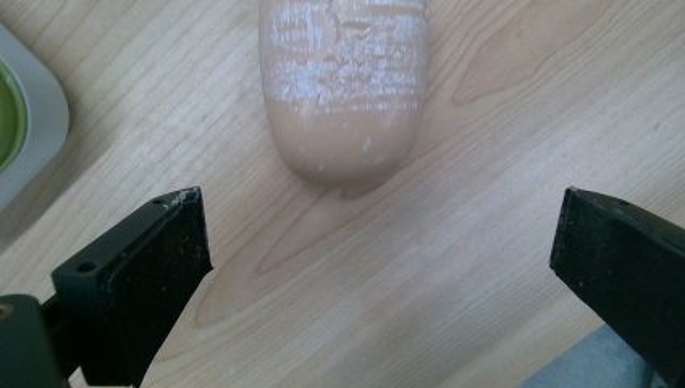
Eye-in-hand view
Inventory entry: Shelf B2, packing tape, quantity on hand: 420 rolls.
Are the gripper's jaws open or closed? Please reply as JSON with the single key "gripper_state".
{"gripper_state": "open"}

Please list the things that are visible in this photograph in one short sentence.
A rounded beige object with whitish marks, part of a pale grey item with a green interior, two black gripper jaws and a grey-blue area in the corner are visible on or around a light wooden surface.

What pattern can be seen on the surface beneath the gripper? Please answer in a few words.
Light wood grain

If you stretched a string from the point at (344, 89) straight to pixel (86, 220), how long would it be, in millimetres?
Approx. 125 mm.

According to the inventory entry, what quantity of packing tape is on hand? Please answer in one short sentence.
The quantity on hand is 420 rolls.

